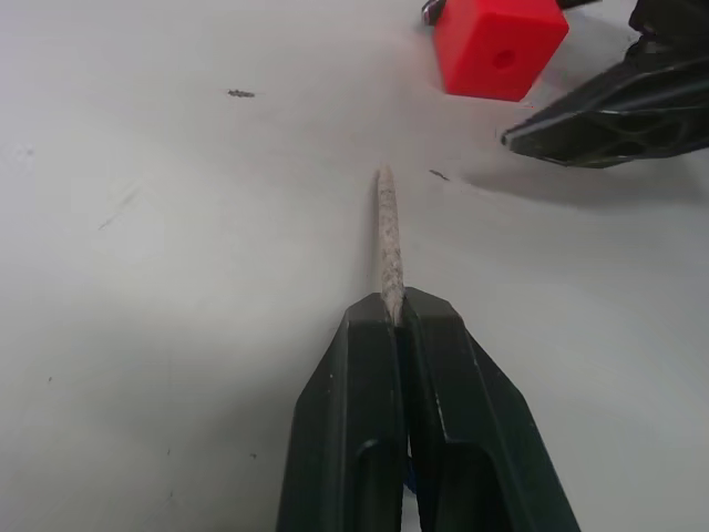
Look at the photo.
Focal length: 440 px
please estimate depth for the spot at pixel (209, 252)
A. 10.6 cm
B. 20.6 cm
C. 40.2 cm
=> A
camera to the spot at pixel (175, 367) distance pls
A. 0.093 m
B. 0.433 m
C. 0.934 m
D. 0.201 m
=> A
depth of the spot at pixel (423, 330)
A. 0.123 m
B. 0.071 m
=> B
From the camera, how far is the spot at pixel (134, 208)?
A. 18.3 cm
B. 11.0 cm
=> B
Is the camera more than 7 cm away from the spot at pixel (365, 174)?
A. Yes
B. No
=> A
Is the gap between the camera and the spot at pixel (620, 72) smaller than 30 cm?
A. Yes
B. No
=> A
